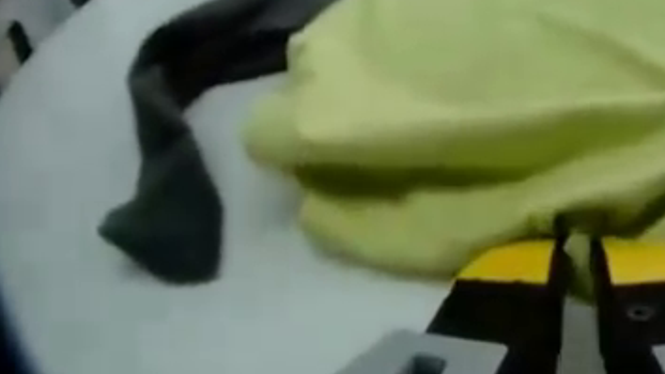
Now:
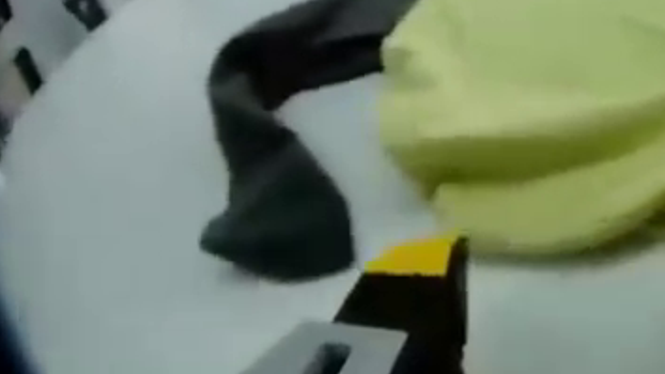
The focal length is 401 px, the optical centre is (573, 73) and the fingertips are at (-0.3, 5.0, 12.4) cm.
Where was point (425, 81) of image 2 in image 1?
[315, 81]
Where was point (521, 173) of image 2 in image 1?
[403, 185]
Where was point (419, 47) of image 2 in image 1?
[321, 45]
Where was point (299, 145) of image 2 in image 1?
[190, 142]
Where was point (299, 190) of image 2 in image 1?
[179, 189]
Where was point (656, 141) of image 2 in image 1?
[571, 157]
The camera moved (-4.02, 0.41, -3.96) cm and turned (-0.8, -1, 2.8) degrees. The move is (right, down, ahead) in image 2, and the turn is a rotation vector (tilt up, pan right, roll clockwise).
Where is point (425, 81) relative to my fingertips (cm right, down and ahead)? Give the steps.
In image 1: (315, 81)
Lens distortion: too large to triangulate
Depth ≈ 20.3 cm
Right of the camera ≈ -7.9 cm
Down from the camera ≈ 0.5 cm
Offset = (right, down, depth) − fingertips = (-7.9, 0.5, 20.3) − (-0.3, 5.0, 12.4) = (-7.6, -4.5, 7.9) cm
Would closing now pinch that exact spot? no
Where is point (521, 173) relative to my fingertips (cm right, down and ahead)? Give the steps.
In image 1: (403, 185)
Lens distortion: too large to triangulate
Depth ≈ 16.3 cm
Right of the camera ≈ -2.2 cm
Down from the camera ≈ 4.2 cm
Offset = (right, down, depth) − fingertips = (-2.2, 4.2, 16.3) − (-0.3, 5.0, 12.4) = (-1.9, -0.8, 3.9) cm
Would closing now pinch that exact spot? no
